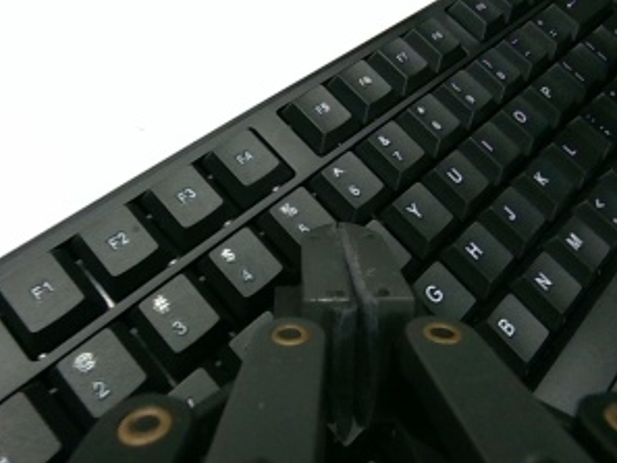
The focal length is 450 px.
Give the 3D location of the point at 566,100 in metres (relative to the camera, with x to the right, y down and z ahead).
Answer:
(0.089, -0.045, 0.156)

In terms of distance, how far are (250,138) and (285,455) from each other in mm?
89

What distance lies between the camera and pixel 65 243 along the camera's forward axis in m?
0.10

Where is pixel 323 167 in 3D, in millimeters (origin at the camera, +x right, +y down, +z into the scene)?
(4, -18, 126)

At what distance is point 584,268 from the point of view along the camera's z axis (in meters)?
0.13

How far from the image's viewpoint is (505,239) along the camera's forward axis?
126 mm

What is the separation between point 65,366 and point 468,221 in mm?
109

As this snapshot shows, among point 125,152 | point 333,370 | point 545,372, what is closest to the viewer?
point 333,370

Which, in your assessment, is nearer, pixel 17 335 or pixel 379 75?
pixel 17 335

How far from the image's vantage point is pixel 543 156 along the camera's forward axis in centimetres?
14.3

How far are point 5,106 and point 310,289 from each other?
0.12m

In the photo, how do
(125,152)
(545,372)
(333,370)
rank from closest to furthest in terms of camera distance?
1. (333,370)
2. (545,372)
3. (125,152)

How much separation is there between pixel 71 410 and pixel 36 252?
35 millimetres

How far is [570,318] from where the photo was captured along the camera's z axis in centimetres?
12.6

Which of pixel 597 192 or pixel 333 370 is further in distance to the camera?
pixel 597 192

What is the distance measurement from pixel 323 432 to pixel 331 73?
0.11 meters

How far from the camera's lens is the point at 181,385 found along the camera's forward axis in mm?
92

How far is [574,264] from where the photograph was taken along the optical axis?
128mm

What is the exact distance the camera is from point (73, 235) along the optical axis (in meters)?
0.10

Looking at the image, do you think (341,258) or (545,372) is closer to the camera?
(341,258)

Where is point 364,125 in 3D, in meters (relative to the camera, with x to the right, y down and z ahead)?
(0.017, -0.032, 0.136)

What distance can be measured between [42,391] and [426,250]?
9.4 centimetres

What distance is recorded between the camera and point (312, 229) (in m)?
0.11
